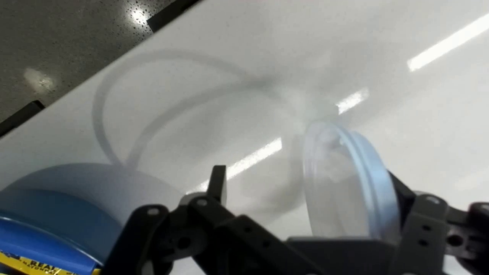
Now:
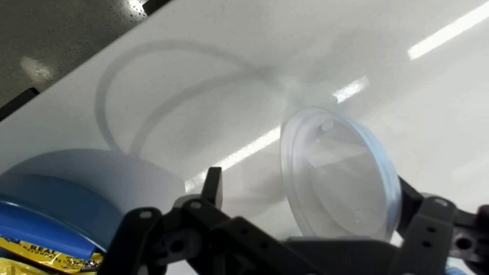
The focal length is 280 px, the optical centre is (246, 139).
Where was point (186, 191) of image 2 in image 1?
hidden
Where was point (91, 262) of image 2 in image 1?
out of view
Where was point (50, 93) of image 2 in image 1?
[56, 107]
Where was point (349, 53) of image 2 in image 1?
[350, 65]
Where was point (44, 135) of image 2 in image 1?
[46, 149]
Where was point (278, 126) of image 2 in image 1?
[279, 138]
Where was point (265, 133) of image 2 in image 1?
[267, 144]
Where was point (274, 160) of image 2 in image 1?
[275, 172]
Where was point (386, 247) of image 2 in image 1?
on the gripper
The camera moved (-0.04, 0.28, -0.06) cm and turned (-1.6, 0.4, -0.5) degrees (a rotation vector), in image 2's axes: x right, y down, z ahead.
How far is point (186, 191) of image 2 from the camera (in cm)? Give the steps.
In image 1: hidden, so can't triangulate
Estimated depth ≈ 20.8 cm
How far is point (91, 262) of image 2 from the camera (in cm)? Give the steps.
In image 1: out of view, so can't triangulate
Estimated depth ≈ 20.3 cm
